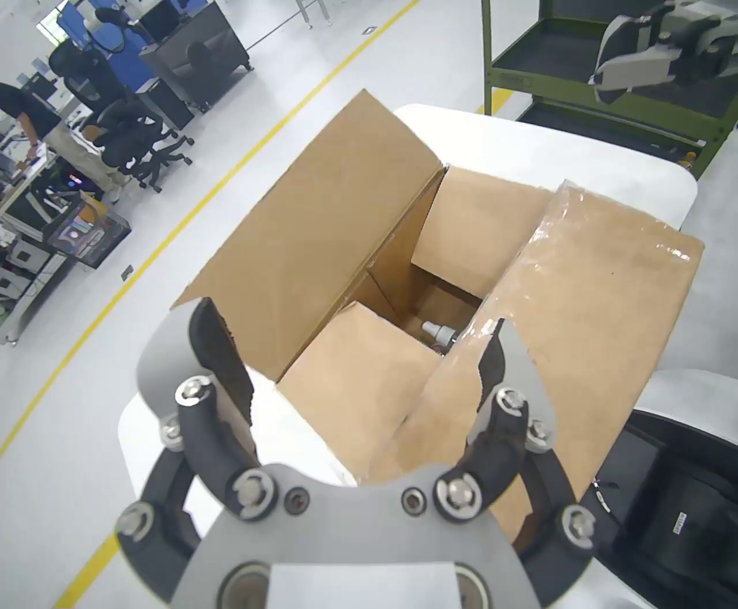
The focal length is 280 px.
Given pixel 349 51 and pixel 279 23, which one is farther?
pixel 279 23

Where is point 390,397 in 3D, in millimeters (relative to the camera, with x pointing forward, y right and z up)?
(235, 27, -77)

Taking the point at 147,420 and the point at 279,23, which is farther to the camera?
the point at 279,23

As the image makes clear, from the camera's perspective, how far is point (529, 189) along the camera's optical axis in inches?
10.67

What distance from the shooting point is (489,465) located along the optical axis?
6.4 cm

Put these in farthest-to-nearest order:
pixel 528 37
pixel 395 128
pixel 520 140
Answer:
pixel 528 37, pixel 520 140, pixel 395 128

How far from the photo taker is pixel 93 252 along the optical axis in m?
2.219

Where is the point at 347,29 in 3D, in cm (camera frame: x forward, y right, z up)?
(248.4, -10.6, 267.2)

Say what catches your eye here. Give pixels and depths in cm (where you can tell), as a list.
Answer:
- box [322, 230]: 29.4 cm
- green shelf rack [520, 57]: 81.7 cm
- bottle [434, 332]

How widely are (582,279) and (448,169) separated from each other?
18.5cm

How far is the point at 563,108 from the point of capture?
1088mm

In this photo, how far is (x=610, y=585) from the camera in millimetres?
350

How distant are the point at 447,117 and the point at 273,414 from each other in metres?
0.685

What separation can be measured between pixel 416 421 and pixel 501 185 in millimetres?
251

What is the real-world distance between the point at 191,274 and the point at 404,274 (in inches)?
70.79

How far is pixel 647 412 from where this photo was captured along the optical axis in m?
0.484

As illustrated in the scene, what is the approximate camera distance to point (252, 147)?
84.38 inches

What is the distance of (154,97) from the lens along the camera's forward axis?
2637 mm
